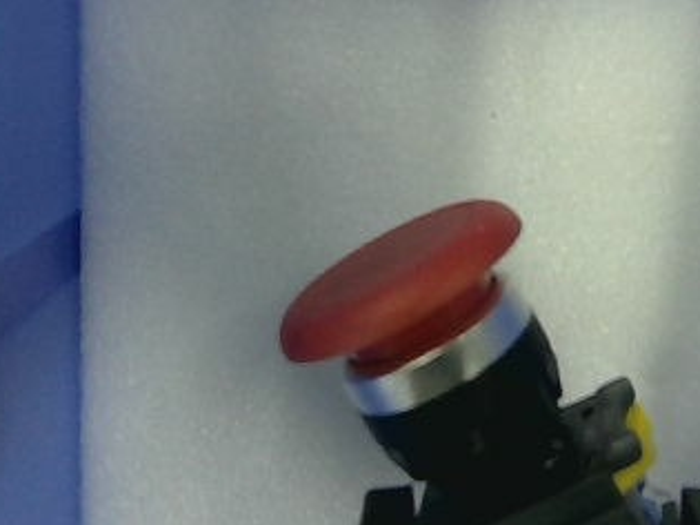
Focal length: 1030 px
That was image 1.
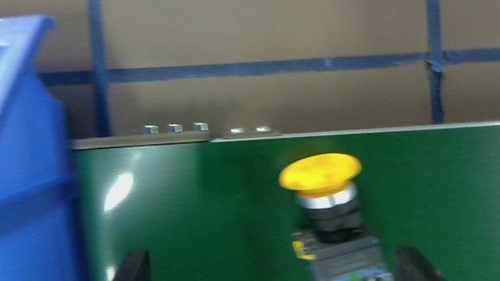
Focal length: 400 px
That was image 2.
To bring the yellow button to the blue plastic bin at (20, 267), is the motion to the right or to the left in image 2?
Left.
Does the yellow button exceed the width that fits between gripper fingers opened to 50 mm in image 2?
No.
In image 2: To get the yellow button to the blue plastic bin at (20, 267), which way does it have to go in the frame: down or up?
Down.
